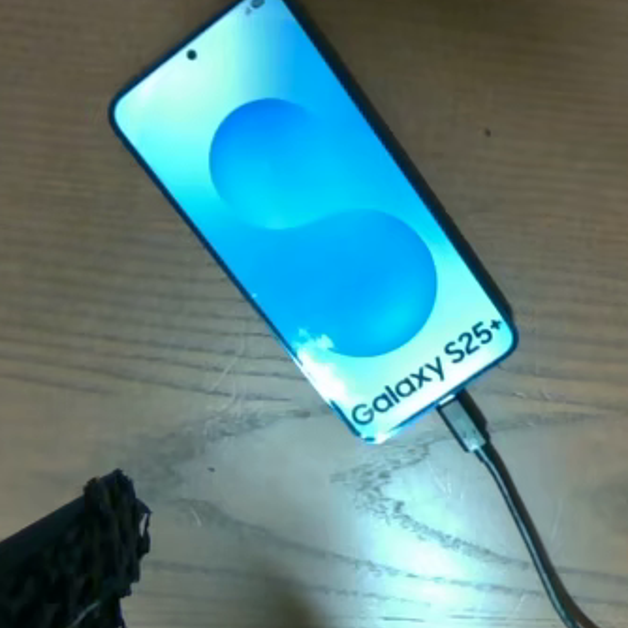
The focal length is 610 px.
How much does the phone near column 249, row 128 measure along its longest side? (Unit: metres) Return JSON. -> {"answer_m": 0.156}
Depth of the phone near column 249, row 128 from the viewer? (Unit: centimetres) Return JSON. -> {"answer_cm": 21.1}
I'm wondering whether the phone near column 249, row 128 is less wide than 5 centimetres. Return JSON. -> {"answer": false}
